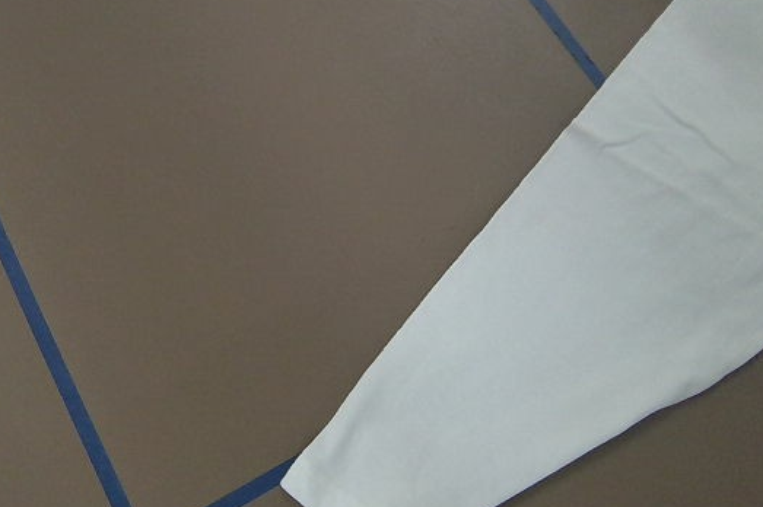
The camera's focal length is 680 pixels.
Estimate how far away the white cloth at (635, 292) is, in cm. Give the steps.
Real span: about 16.6 cm
Endpoints: (515, 192), (729, 370)
Apparent span = sqrt((729 - 515)^2 + (370 - 192)^2) = 278 px
Distance from the camera = focal length * real span / apparent span = 680 * 16.6 / 278 = 40.6 cm
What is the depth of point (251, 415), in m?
0.405
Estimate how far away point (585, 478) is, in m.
0.392
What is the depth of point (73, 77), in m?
0.470
